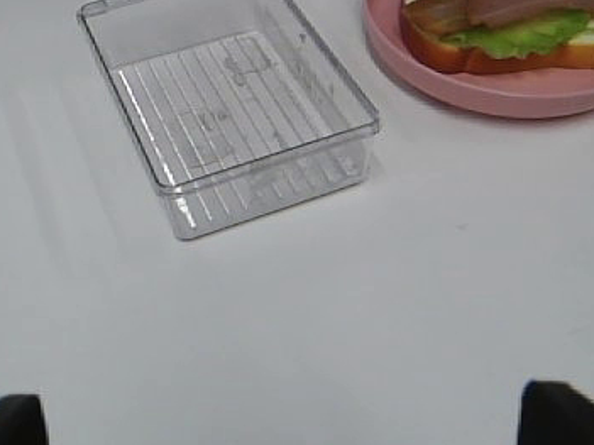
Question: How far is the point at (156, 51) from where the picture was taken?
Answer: around 23.4 inches

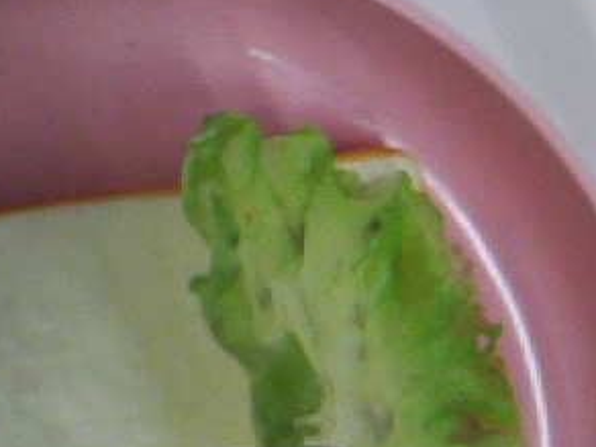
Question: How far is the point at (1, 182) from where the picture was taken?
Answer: around 7.5 inches

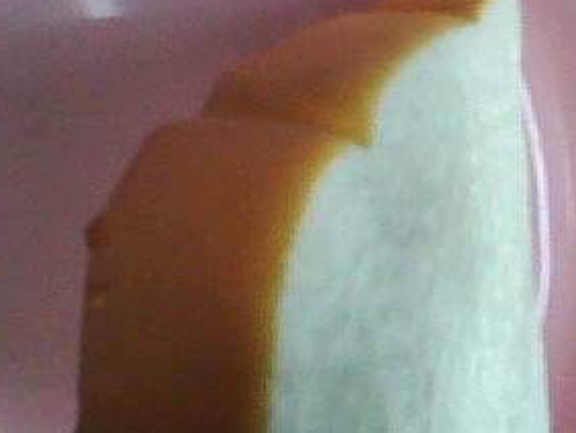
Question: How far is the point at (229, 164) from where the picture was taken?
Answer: around 3.7 inches

